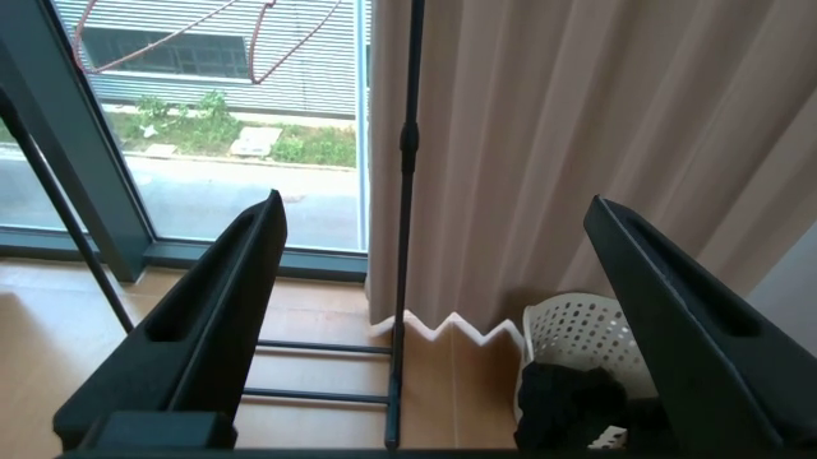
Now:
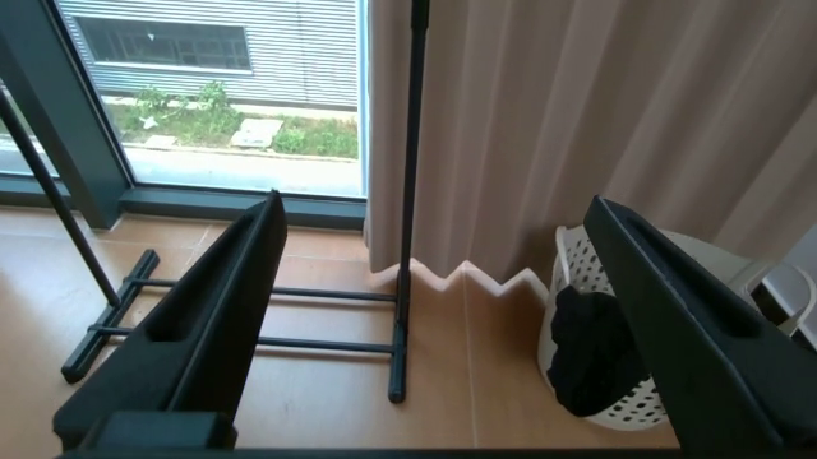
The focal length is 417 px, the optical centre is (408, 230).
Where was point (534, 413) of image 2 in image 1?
hidden
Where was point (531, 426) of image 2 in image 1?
out of view
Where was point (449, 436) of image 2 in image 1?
out of view
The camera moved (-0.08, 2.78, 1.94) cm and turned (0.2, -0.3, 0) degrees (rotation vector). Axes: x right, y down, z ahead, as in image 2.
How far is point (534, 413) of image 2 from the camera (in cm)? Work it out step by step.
Match in image 1: hidden, so can't triangulate
Depth by eye ≈ 114.7 cm
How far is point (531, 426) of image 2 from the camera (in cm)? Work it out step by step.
Match in image 1: out of view, so can't triangulate
Depth by eye ≈ 112.0 cm
